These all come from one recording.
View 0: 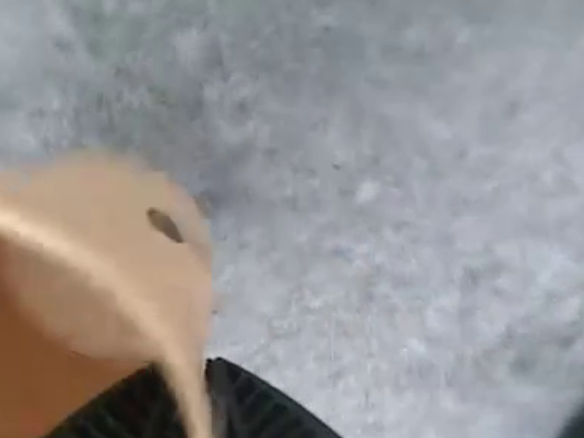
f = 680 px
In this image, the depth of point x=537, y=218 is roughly 0.205m.
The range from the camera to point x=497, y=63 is 0.188m.
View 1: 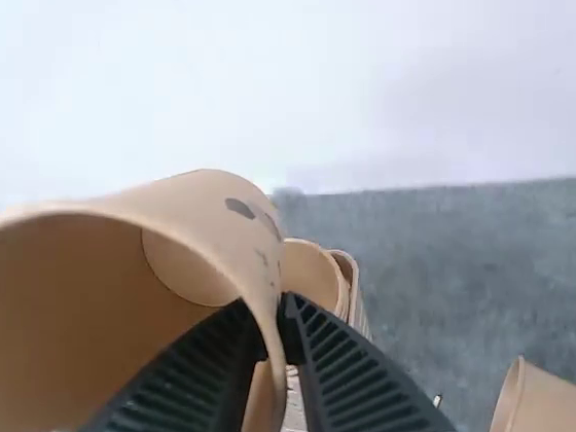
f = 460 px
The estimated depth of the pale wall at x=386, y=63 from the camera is 0.370m.
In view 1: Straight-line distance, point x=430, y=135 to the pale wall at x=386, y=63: 0.089m.
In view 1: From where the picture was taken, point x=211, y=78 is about 0.408m away.
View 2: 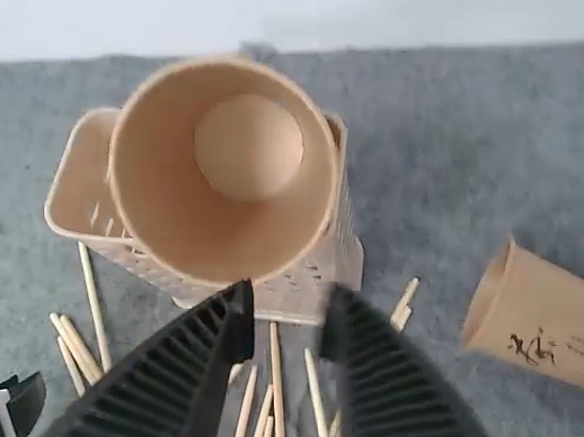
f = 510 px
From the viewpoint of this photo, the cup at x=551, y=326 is 0.278m away.
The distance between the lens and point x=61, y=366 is 0.395m.
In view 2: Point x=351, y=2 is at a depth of 0.413m.
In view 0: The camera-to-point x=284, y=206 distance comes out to 0.201m.
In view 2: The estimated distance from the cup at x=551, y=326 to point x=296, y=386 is 0.166m.
